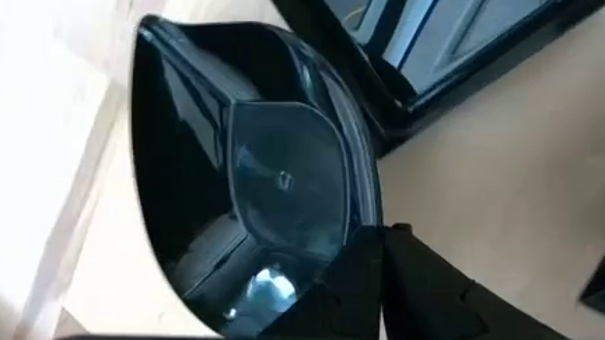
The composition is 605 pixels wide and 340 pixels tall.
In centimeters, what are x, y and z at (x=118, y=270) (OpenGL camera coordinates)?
(-6.9, -3.8, -17.3)

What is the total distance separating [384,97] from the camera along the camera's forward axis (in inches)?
4.57

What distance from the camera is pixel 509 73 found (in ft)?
0.349

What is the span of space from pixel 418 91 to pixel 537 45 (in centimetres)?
2.9

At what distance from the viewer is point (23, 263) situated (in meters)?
0.196

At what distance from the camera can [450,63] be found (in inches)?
4.25

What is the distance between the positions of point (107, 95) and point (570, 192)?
147 mm

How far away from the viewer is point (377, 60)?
0.381ft

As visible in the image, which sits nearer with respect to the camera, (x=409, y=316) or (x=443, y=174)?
(x=409, y=316)

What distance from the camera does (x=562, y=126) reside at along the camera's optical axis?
0.104 metres

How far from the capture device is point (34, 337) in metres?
0.200

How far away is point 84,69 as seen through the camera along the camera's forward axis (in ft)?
0.538

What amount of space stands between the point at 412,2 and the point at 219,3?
2.32 inches

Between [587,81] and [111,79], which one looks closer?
[587,81]

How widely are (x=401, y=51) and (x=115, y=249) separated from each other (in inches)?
4.98

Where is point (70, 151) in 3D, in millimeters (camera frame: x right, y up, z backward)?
(-87, 7, -173)

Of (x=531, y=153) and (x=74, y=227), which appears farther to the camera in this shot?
(x=74, y=227)

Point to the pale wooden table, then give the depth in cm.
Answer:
[528, 147], 10.7 cm

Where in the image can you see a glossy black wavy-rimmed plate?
(249, 209)
